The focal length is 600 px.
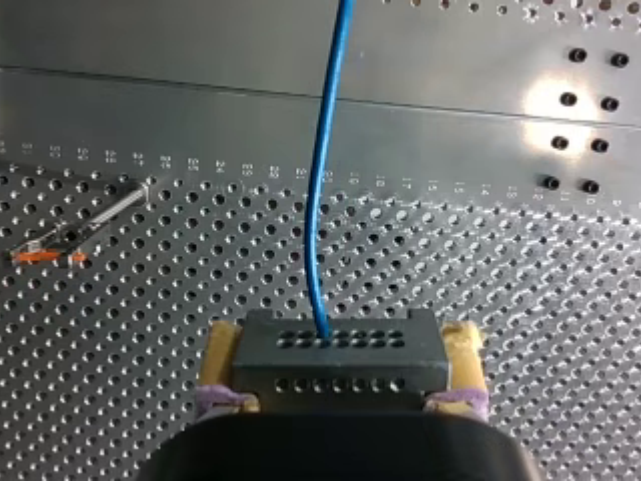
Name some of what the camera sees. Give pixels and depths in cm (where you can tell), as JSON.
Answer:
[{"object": "blue cable", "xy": [315, 191]}, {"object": "orange clip", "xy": [43, 255], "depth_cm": 30.3}, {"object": "grey perforated connector", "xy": [339, 365]}]

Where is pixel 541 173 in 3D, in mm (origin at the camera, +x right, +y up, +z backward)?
(165, 50, -448)

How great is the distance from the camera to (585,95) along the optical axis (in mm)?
432

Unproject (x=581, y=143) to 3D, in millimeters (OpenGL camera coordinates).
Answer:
(192, 71, -442)

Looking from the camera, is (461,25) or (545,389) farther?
(545,389)

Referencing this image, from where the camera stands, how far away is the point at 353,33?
422 millimetres

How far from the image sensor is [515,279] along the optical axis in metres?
0.473

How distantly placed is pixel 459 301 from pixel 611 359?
0.138 m

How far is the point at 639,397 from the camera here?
0.503m

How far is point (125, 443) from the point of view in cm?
51.8

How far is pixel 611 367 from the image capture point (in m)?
0.493

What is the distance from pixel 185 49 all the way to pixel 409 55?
0.514 feet

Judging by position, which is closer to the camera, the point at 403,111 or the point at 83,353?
the point at 403,111

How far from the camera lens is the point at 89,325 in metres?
0.487

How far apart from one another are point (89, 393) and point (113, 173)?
0.188m

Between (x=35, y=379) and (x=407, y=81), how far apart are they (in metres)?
0.380

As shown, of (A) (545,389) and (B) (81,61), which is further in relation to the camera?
(A) (545,389)

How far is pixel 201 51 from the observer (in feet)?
1.403
